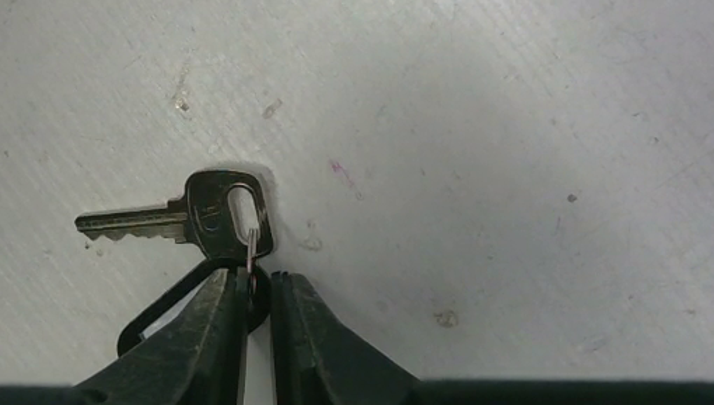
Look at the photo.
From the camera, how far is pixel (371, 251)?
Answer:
14.7 cm
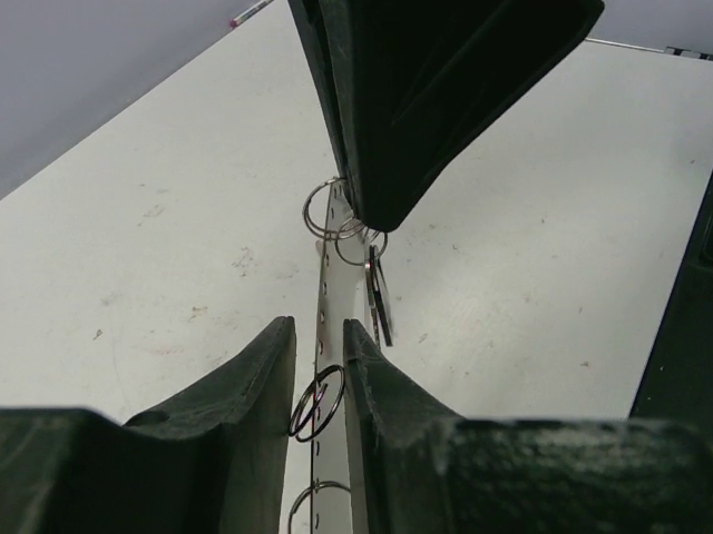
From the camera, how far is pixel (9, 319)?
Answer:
46.2 cm
